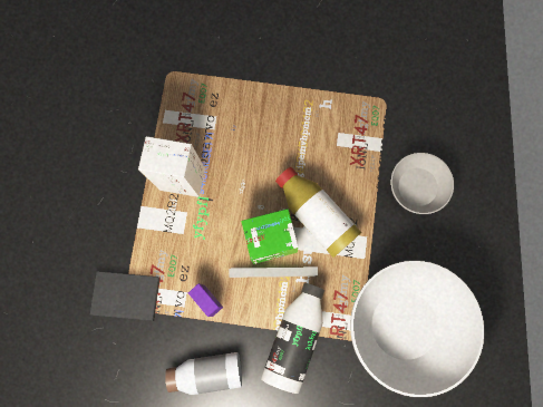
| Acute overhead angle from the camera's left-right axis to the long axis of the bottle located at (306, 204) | 49° |
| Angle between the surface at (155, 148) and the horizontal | 0° |
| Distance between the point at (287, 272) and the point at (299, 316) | 3 in |
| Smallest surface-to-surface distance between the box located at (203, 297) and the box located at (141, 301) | 2 in |
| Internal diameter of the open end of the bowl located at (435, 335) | 6 in |
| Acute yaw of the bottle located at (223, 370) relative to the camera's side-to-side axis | 8° |
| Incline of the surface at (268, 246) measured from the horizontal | 1° |
